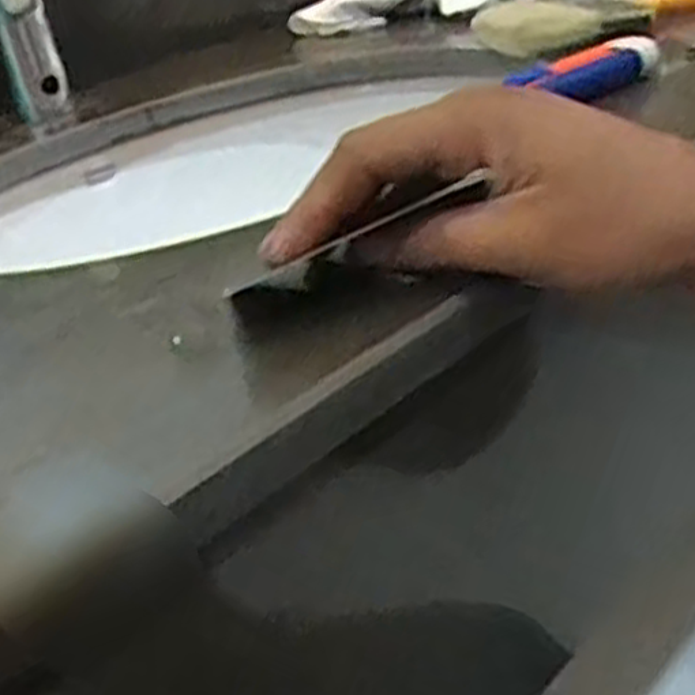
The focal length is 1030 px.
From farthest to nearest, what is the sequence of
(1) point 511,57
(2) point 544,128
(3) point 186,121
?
1. (3) point 186,121
2. (1) point 511,57
3. (2) point 544,128

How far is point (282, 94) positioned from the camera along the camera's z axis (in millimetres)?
810

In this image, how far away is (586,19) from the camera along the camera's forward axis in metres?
0.676

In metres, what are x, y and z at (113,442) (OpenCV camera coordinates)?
(-0.083, 0.033, 0.367)

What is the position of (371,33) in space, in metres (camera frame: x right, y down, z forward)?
(0.021, -0.274, 0.893)

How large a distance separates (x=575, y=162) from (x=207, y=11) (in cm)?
126.2

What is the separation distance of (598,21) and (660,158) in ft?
1.232

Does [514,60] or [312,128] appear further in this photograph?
[312,128]

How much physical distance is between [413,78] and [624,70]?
25.4cm

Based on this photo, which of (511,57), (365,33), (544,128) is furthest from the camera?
(365,33)

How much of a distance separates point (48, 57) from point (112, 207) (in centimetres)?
12.0

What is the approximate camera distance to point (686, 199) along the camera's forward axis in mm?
343

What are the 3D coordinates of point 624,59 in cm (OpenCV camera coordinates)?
(15.1, -15.7, 55.6)

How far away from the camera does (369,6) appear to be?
88.1cm

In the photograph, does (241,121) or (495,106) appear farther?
(241,121)

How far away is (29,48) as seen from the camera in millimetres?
764

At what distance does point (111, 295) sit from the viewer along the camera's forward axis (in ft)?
1.345

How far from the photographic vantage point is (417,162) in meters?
0.339

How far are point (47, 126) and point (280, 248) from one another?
483 mm

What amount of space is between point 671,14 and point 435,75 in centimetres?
17.3

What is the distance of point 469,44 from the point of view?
2.441ft

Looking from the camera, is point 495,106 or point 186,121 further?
point 186,121

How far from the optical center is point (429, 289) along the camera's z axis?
36.3 cm
